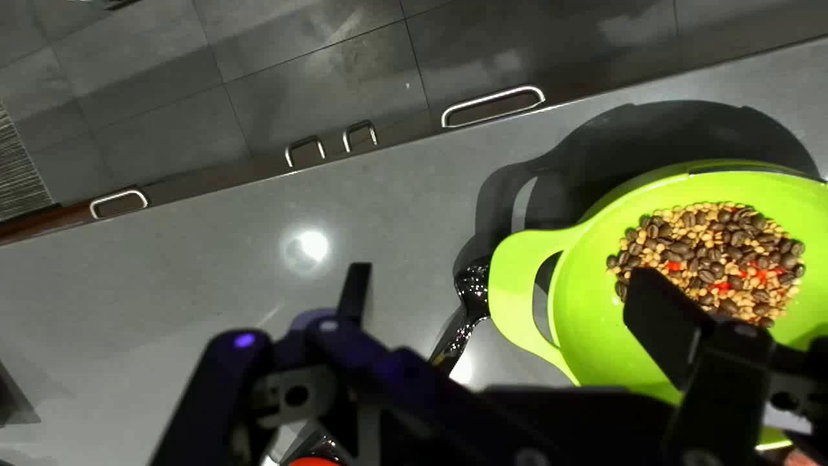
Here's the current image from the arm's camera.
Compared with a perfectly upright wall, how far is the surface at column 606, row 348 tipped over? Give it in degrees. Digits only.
22
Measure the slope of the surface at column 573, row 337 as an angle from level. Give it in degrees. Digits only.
77
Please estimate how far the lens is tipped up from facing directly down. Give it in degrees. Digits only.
27
